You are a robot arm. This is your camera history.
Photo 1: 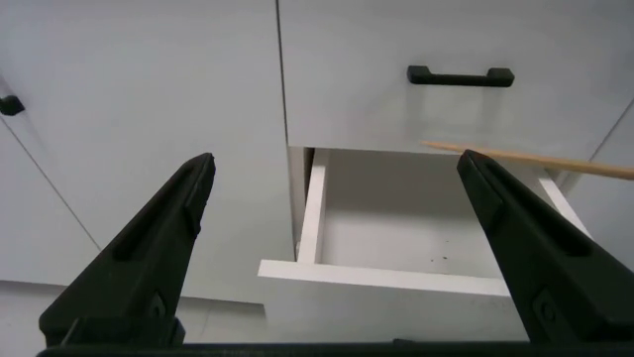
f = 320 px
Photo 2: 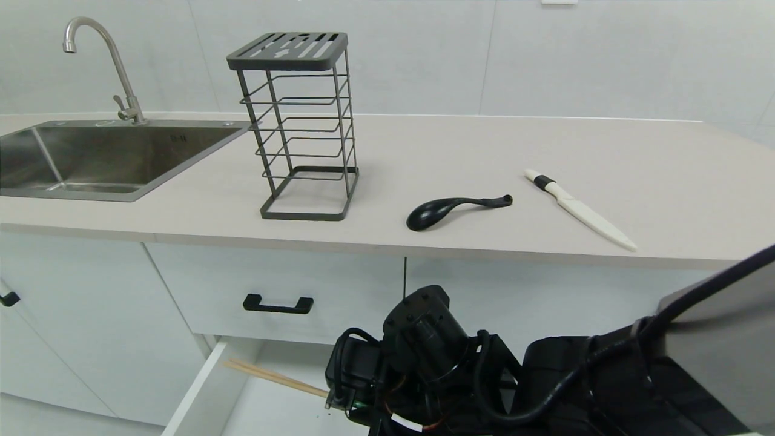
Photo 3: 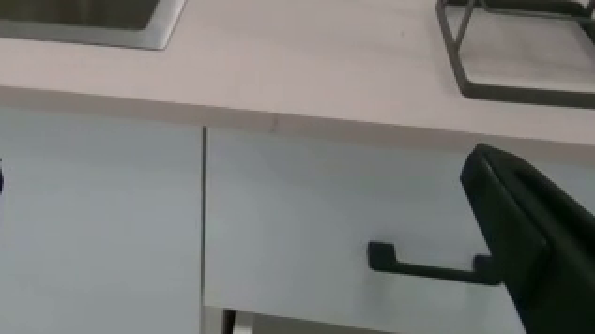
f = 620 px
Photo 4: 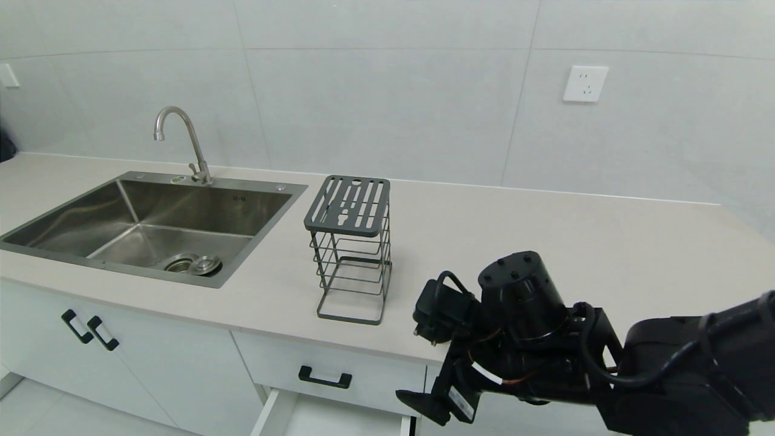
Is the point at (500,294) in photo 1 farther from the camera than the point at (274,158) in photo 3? Nope
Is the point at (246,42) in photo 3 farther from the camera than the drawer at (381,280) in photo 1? Yep
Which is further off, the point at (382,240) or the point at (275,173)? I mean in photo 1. The point at (382,240)
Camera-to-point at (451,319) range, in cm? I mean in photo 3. 54.5 centimeters
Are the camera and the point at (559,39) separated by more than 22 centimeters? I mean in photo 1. Yep
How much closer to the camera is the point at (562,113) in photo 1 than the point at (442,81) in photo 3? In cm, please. 10.1 centimeters
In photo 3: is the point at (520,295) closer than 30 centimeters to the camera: Yep
